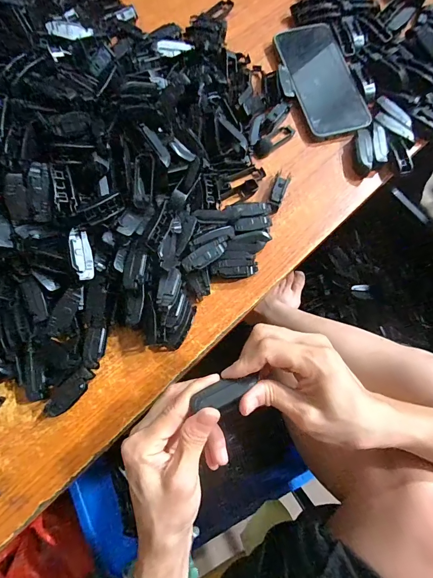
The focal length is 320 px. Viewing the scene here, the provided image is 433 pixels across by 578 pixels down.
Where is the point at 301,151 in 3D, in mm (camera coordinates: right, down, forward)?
(102, -165, 387)

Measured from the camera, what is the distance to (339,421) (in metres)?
0.216

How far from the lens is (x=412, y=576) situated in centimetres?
23.0

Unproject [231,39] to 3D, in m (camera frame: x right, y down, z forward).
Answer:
(0.021, -0.333, 0.429)

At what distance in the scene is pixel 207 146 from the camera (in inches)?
14.11

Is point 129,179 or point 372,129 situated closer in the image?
point 129,179

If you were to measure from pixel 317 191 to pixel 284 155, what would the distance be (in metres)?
0.059

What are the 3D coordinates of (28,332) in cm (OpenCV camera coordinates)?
(-17.0, 3.9, 29.1)

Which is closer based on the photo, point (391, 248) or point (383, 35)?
point (383, 35)

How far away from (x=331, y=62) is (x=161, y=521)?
505mm

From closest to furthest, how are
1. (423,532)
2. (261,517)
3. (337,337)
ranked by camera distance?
(423,532)
(337,337)
(261,517)

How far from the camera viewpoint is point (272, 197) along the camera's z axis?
14.01 inches

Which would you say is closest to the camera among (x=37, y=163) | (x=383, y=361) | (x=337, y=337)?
(x=37, y=163)

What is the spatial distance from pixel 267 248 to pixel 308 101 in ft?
0.647

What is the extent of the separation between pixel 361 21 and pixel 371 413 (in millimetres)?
488

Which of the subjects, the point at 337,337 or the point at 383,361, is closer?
the point at 383,361

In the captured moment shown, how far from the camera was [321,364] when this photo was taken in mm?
215

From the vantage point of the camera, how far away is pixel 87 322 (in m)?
0.304

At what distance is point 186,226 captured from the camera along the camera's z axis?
0.321m

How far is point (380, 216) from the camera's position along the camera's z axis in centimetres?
72.1

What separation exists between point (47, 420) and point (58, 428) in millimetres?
14

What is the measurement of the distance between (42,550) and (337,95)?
951mm

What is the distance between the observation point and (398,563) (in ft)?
0.775
